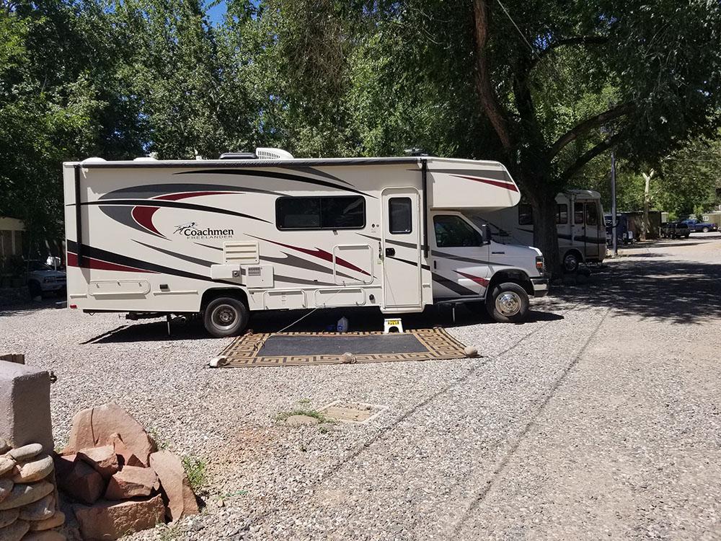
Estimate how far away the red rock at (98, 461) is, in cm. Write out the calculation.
Endpoints: (78, 457), (117, 457)
Real size ≈ 25.6 cm
Size in the image = 117 - 78 = 39 px
Focal length ≈ 600 px
Depth = focal length · real size / size in the image = 600 · 25.6 / 39 = 393.8 cm
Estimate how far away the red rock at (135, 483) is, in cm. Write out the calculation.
Endpoints: (106, 487), (159, 483)
Real size ≈ 34.0 cm
Size in the image = √((159 - 106)² + (487 - 483)²) = 53 px
Depth = focal length · real size / size in the image = 600 · 34.0 / 53 = 384.9 cm
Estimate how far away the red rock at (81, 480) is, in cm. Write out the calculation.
Endpoints: (65, 469), (97, 500)
Real size ≈ 28.6 cm
Size in the image = √((97 - 65)² + (500 - 469)²) = 45 px
Depth = focal length · real size / size in the image = 600 · 28.6 / 45 = 381.3 cm
